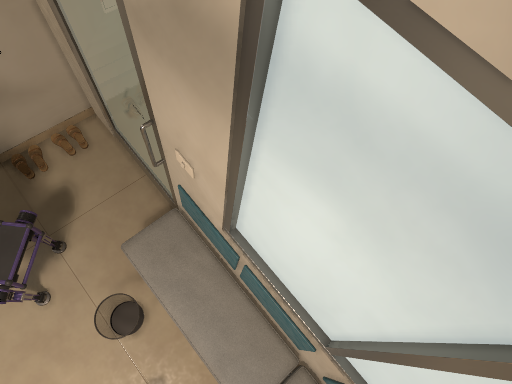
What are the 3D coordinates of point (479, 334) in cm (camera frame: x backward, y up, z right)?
(-61.7, -26.2, 41.0)

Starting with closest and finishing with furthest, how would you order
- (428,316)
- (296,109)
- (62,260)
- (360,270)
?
(296,109) < (428,316) < (360,270) < (62,260)

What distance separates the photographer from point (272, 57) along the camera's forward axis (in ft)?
2.021

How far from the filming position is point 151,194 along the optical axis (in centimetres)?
263.3

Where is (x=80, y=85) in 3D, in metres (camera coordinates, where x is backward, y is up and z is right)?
(-2.555, 0.810, -1.335)

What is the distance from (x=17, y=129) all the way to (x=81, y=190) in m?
0.621

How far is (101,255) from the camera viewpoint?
2407 mm

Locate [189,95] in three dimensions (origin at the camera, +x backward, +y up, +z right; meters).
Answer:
(-0.910, 0.261, -0.180)

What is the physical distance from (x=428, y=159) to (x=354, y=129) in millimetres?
129

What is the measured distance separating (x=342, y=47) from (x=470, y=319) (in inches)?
20.88

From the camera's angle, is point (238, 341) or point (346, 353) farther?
point (238, 341)

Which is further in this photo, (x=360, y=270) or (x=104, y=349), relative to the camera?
(x=104, y=349)

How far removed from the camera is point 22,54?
2.089 m

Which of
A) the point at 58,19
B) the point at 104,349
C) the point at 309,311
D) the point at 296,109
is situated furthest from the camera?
the point at 104,349

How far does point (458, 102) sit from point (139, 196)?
98.53 inches

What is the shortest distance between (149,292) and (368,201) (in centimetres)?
207.0

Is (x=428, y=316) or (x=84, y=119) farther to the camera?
(x=84, y=119)

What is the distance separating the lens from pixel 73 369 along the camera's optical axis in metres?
2.114

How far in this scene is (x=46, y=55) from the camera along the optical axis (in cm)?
219.8

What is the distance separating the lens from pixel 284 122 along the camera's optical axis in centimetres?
71.3

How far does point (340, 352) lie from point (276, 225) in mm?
575

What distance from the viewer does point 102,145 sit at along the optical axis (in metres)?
2.750

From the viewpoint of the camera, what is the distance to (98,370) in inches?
83.77
